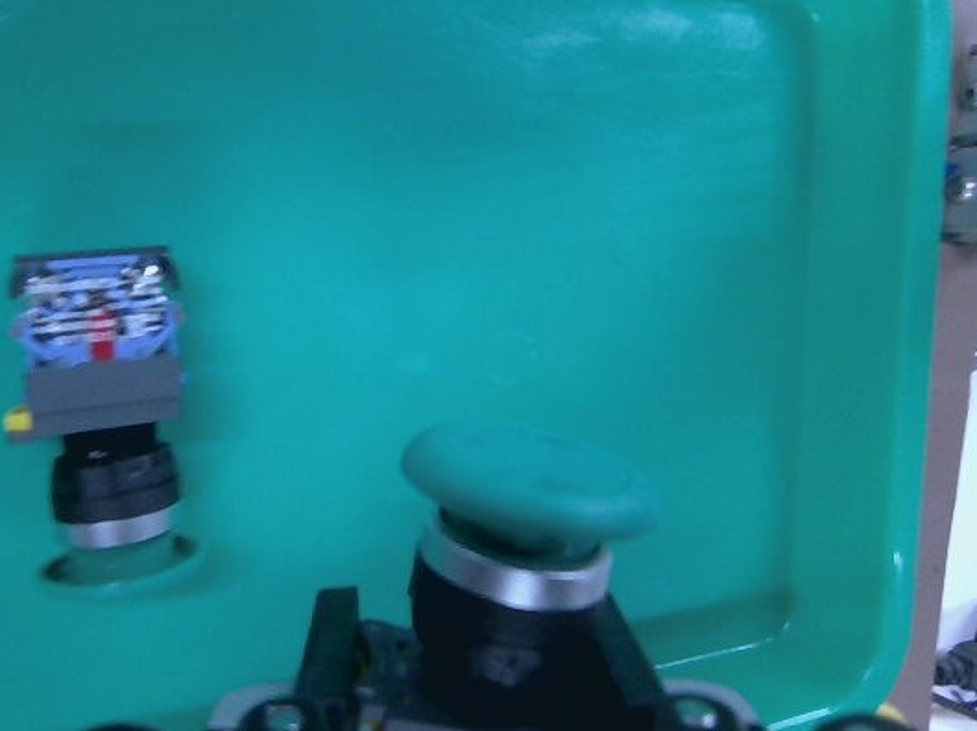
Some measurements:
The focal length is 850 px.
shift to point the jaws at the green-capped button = 1 centimeter to the right / 4 centimeters up.
